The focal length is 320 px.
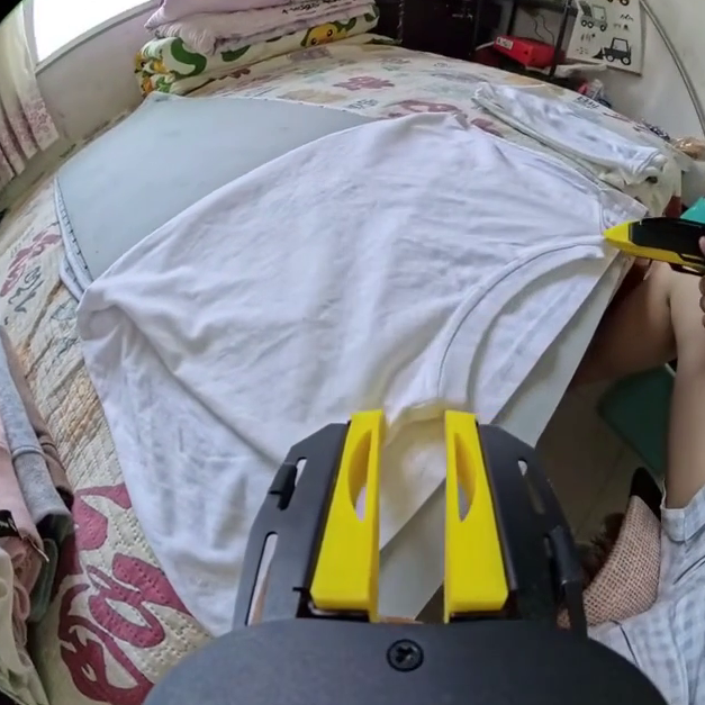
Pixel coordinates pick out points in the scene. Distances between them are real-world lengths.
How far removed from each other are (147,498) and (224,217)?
0.888 feet

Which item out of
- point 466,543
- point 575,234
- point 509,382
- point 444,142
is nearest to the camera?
point 466,543

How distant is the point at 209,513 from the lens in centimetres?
17.0

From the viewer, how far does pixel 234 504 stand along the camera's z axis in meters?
0.170

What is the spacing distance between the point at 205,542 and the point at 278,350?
13.3cm

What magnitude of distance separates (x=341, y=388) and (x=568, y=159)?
1.853 ft

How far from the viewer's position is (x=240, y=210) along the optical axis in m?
0.316

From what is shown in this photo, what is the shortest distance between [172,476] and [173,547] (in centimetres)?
4.6

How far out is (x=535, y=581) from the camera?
1.91 inches

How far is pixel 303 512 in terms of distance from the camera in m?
0.078

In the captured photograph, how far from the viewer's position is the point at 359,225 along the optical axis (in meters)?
0.281

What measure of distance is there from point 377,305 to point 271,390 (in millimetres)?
95

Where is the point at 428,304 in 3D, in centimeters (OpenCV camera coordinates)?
(5.4, -3.6, 22.5)

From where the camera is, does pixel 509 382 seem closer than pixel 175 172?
Yes

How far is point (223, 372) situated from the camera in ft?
0.707

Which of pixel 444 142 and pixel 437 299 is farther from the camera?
pixel 444 142

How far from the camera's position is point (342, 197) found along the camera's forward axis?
1.018ft

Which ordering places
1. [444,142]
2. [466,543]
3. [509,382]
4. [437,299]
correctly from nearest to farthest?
[466,543] → [509,382] → [437,299] → [444,142]

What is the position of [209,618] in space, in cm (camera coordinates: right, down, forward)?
(-9.5, 15.0, 13.6)

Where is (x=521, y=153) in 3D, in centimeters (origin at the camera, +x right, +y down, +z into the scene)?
(24.2, -32.5, 40.1)

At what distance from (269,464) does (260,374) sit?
6.1 cm

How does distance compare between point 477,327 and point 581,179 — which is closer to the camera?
point 477,327

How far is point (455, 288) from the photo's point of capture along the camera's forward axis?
23.3 cm
